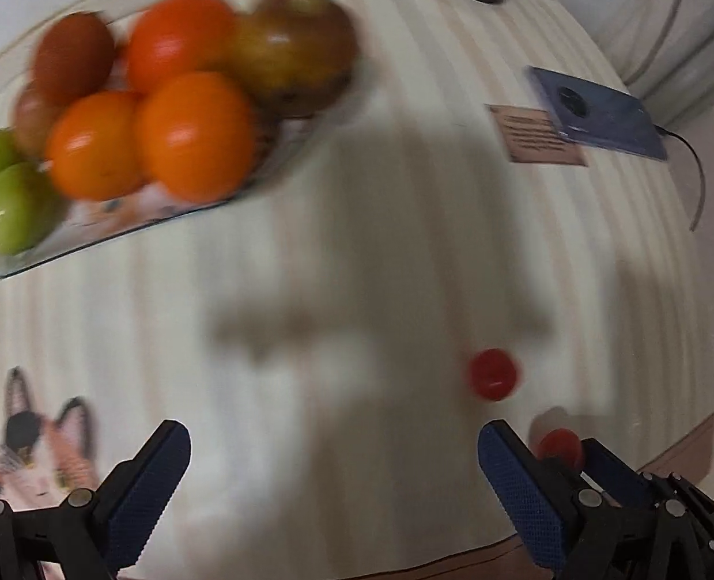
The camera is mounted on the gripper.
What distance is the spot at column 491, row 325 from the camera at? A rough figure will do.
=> around 18 cm
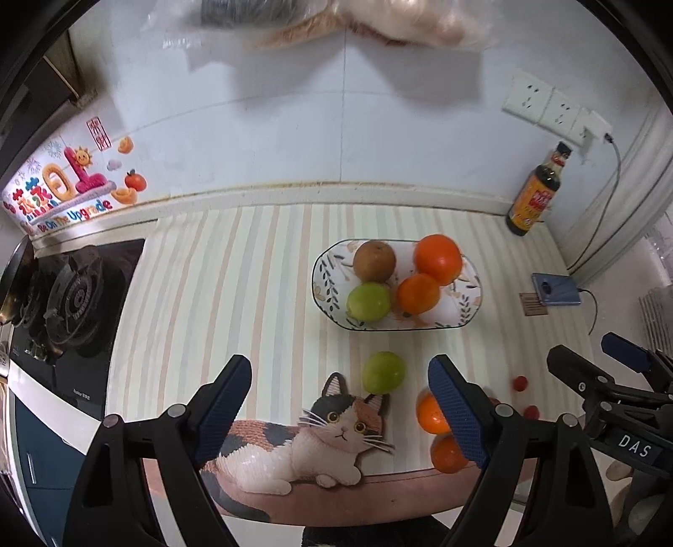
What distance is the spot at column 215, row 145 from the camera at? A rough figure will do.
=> around 36 cm
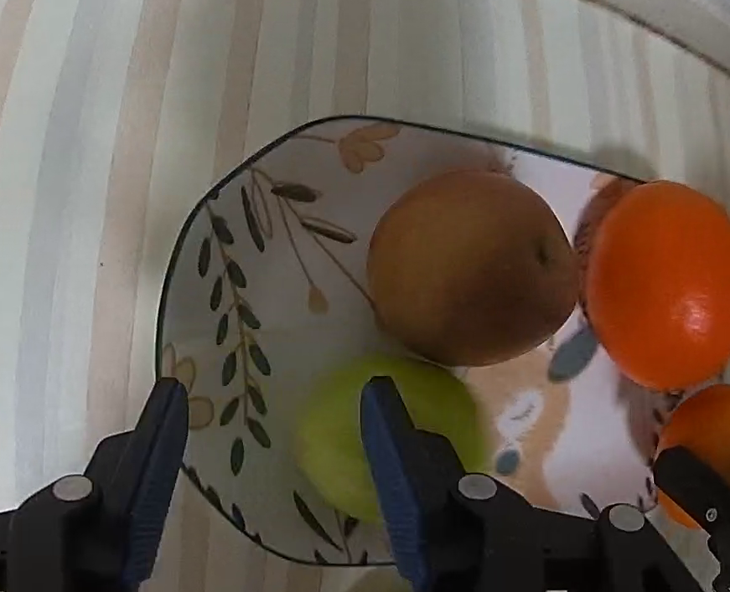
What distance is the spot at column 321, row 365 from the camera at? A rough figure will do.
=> around 18 cm
